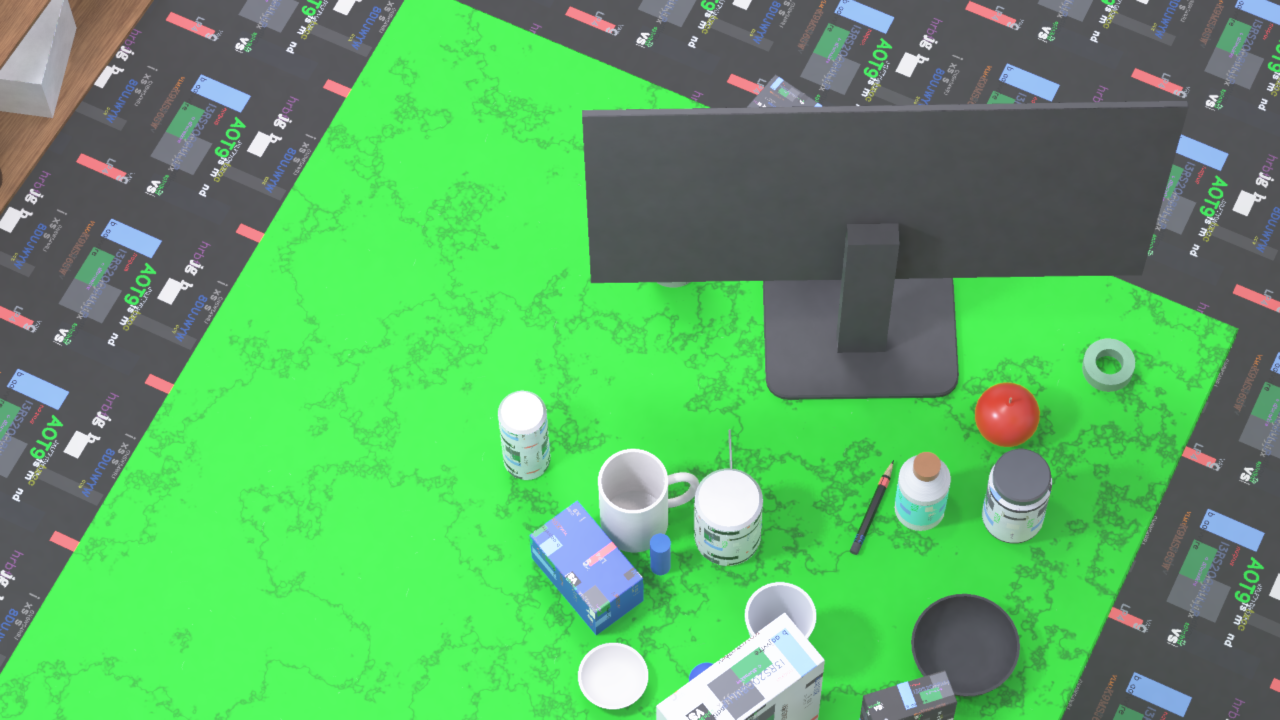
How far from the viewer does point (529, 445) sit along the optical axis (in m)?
3.708

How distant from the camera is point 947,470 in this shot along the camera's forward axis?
370.2 centimetres

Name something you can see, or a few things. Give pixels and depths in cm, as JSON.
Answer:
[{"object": "pencil", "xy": [871, 511], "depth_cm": 376.6}, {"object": "bottle", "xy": [922, 492], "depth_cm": 368.4}]

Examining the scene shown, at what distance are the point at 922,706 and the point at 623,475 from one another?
458 mm

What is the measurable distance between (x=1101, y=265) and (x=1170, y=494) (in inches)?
38.98

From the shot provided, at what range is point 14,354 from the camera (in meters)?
4.745

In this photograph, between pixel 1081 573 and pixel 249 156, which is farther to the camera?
pixel 249 156

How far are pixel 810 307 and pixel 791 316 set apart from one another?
25mm

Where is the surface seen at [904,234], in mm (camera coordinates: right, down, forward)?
(286, -136, 3642)

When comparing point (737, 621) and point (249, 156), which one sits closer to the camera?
point (737, 621)

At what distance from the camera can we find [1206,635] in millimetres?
4548

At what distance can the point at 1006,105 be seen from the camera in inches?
133.83

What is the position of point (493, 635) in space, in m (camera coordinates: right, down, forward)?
(-0.162, 0.304, 3.719)

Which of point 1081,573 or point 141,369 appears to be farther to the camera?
point 141,369

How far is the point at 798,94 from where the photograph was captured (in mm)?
3782

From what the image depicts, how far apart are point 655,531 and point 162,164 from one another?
4.682 feet

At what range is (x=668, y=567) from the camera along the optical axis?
3.737m

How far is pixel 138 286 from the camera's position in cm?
478.9
